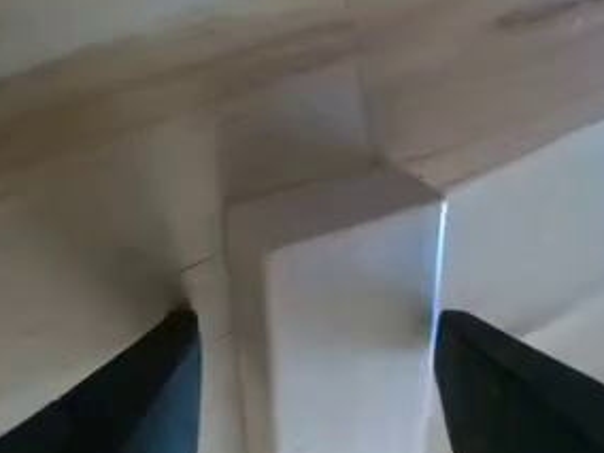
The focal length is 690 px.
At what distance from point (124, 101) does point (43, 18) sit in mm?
14

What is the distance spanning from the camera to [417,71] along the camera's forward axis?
4.08 inches

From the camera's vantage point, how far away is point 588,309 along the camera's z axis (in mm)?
153

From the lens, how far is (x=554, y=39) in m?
0.114

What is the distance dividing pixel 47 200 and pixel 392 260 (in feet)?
0.154

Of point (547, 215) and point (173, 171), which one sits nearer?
point (173, 171)

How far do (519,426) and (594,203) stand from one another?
0.238 ft

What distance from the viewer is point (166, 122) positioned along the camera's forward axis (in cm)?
8.8

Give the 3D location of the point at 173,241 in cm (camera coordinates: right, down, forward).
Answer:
(-1.8, 0.2, 9.6)

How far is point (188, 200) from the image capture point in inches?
3.72

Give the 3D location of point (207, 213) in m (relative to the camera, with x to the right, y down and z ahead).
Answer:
(-0.013, -0.002, 0.097)

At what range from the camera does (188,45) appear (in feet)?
0.278

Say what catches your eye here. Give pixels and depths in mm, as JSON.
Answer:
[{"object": "bar", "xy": [345, 368], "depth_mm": 103}]

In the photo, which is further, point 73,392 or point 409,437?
point 409,437

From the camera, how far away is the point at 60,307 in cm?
9.2

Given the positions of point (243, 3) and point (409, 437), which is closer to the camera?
point (243, 3)

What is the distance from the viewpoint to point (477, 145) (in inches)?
4.57

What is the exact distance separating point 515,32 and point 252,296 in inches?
2.30
